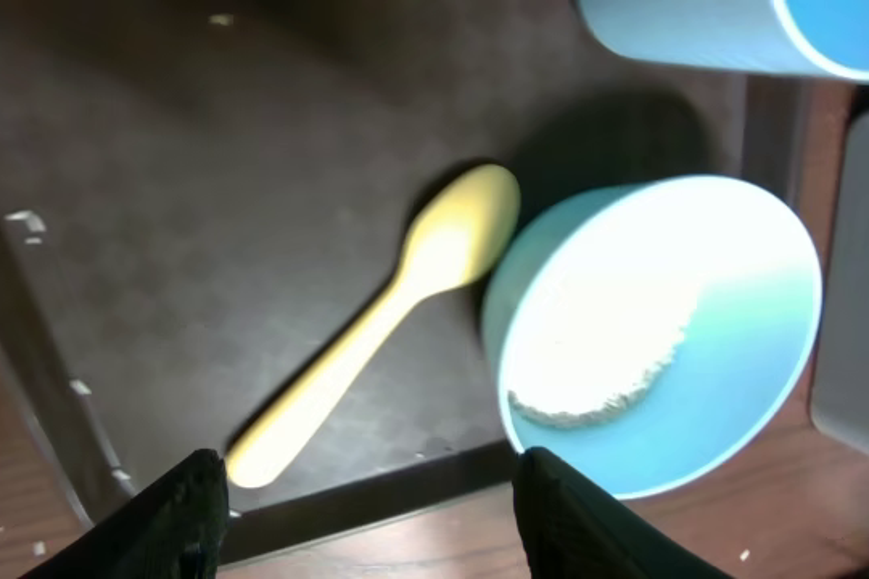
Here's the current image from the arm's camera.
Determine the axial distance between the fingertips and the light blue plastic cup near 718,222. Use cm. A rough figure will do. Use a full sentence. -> For the fingertips to be even with the light blue plastic cup near 718,222, the arm must advance 10 cm.
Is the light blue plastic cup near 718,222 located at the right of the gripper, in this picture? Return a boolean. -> true
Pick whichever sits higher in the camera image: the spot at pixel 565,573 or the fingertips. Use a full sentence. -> The fingertips are higher in the camera image.
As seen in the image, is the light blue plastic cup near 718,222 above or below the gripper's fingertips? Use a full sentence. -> The light blue plastic cup near 718,222 appears above the gripper's fingertips in the image.
